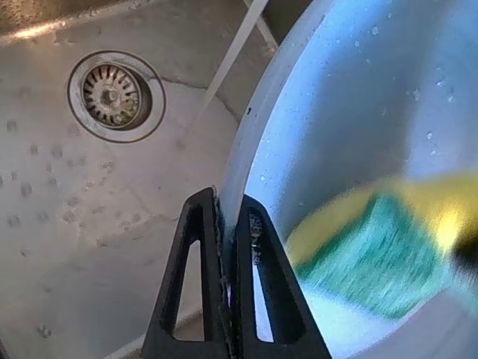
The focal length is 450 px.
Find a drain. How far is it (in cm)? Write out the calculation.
Location: (116, 90)
Endpoints: (68, 97), (164, 97)
Size in pixels = 164 - 68 = 96 px
True size ~ 11.4 cm
Depth = focal length * true size / size in pixels = 450 * 11.4 / 96 = 53.4 cm
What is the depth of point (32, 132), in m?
0.479
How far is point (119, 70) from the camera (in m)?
0.526
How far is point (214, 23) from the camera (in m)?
0.581
